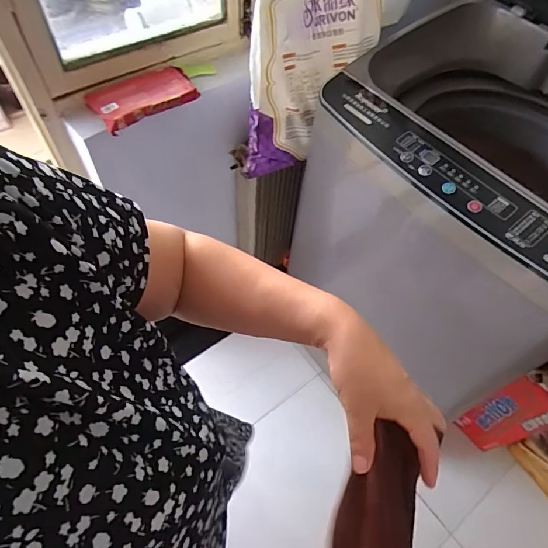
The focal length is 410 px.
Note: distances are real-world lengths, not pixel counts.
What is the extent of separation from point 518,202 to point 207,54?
70.0 cm

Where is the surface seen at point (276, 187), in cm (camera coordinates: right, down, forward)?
(0.6, -23.9, 113.1)

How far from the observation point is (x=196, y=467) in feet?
0.961

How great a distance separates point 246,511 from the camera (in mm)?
1307

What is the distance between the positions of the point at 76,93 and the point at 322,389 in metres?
1.117

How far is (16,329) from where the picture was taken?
207 mm

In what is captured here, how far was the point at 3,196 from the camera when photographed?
21.3 centimetres

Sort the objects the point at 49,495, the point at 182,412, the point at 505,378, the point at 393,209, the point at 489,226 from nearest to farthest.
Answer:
1. the point at 49,495
2. the point at 182,412
3. the point at 489,226
4. the point at 505,378
5. the point at 393,209

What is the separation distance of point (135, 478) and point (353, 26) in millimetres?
851

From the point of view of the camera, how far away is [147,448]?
0.262m

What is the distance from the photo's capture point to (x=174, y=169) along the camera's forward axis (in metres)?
1.107

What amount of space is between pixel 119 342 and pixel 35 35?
69.1 cm

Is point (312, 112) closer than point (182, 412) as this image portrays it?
No

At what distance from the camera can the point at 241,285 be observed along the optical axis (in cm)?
37.7

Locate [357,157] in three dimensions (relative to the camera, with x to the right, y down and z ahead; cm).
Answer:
(20.3, -28.4, 100.1)

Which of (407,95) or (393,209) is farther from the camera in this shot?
(393,209)

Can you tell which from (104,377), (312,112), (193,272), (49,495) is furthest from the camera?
(312,112)

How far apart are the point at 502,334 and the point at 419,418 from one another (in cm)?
100.3

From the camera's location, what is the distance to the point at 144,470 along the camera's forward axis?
0.253 metres

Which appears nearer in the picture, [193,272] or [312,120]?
[193,272]

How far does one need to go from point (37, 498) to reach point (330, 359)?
22.7 cm

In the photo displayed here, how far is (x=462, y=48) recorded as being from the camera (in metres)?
0.881

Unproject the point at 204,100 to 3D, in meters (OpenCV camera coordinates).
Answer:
(-0.153, -0.381, 0.901)
